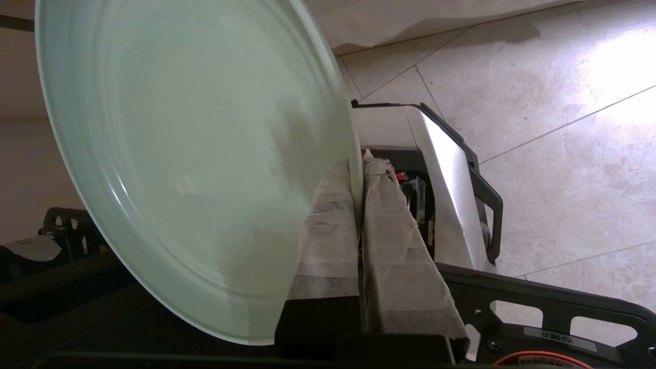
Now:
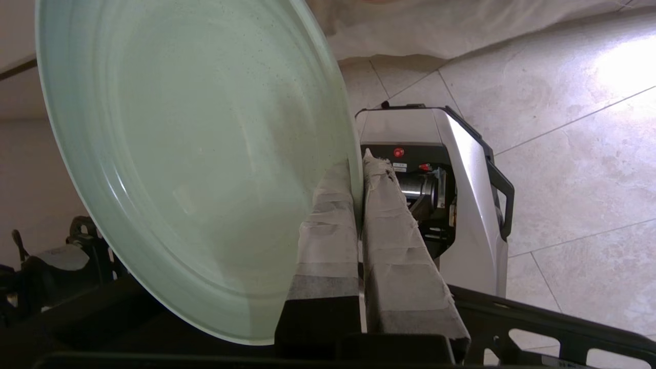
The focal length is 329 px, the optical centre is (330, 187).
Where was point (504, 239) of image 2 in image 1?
[492, 261]
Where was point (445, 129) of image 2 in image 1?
[420, 130]
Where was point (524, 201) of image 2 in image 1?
[515, 216]
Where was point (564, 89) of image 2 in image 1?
[558, 86]
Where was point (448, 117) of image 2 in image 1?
[423, 116]
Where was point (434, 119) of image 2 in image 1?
[407, 118]
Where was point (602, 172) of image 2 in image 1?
[605, 183]
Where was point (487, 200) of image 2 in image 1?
[470, 213]
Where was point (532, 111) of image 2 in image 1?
[522, 112]
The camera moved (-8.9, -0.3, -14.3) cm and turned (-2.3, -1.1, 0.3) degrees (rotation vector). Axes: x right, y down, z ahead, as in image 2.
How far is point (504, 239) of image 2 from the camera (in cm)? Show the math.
In image 1: (492, 261)
Lens distortion: small
With the camera's turn undone = (492, 261) rotated by (2.3, 1.1, -0.3) degrees = (499, 247)
Disparity in y = 247 - 239 = 8 px, too small to triangulate
Estimated depth ~ 87.3 cm
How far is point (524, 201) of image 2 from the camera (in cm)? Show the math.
In image 1: (515, 216)
Lens distortion: small
With the camera's turn undone = (515, 216) rotated by (2.3, 1.1, -0.3) degrees = (523, 202)
Disparity in x = 523 - 524 = -1 px, too small to triangulate
Estimated depth ~ 101.1 cm
